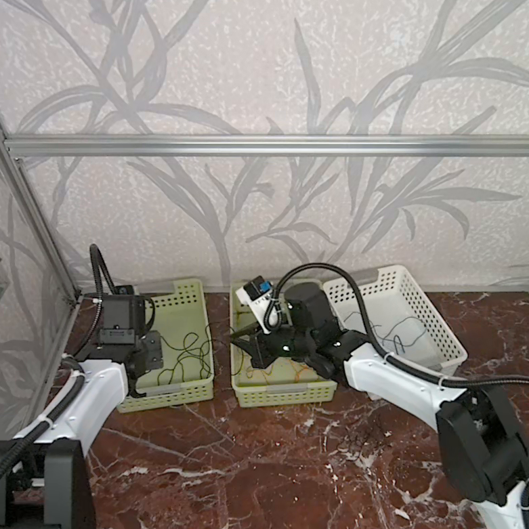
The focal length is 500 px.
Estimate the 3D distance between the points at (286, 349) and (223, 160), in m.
0.441
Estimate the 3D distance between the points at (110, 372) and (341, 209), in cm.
67.3
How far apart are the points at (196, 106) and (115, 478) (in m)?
0.709
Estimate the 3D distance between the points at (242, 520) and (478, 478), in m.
0.459
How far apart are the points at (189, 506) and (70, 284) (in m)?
0.659
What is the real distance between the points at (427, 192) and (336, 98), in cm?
29.4
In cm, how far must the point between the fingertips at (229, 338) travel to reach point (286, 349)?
14.2
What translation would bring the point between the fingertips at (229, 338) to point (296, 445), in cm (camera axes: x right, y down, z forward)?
12.4, 20.9, 4.5
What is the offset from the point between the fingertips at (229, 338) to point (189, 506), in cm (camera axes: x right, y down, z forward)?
-6.9, 30.2, -3.2
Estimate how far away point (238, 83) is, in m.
0.902
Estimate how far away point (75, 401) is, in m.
0.559
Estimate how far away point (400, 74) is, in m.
0.890
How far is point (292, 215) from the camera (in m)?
1.127
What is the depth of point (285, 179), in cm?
104.9
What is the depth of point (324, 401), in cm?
102.8
